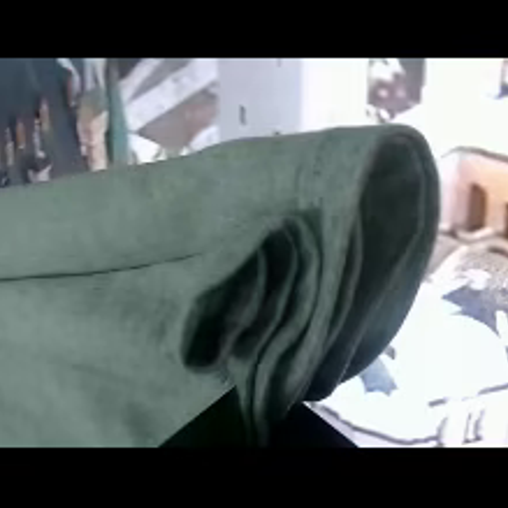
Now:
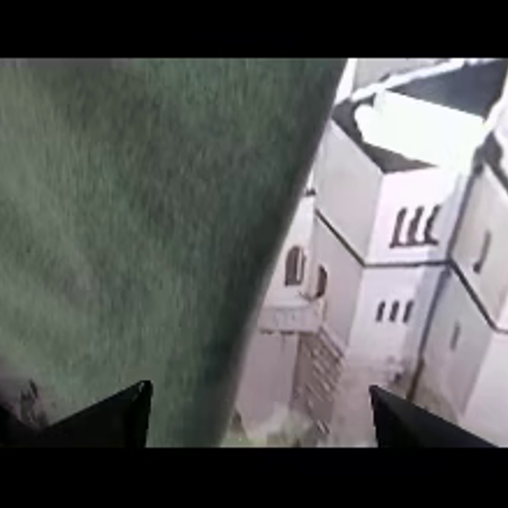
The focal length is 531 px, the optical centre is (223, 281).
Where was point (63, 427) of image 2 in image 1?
on the gripper
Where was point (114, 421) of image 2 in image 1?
on the gripper
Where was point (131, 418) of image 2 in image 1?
on the gripper
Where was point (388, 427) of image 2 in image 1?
on the gripper
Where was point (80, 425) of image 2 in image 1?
on the gripper
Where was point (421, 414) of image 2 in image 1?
on the gripper
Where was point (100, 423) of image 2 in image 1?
on the gripper
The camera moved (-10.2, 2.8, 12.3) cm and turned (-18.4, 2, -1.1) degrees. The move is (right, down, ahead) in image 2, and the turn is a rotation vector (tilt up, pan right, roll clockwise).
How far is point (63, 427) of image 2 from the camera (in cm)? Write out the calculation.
Match in image 1: it moves with the camera, so can't triangulate
Estimated depth ≈ 14.8 cm
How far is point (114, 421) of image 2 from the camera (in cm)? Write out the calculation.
Match in image 1: it moves with the camera, so can't triangulate
Estimated depth ≈ 15.9 cm
